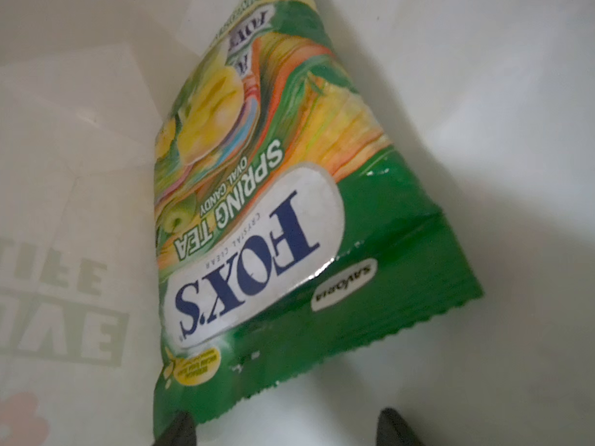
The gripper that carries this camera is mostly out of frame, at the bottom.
whats the distance gripper tips -> the green packet
a: 105 mm
b: 22 mm
c: 48 mm
d: 10 mm
-> c
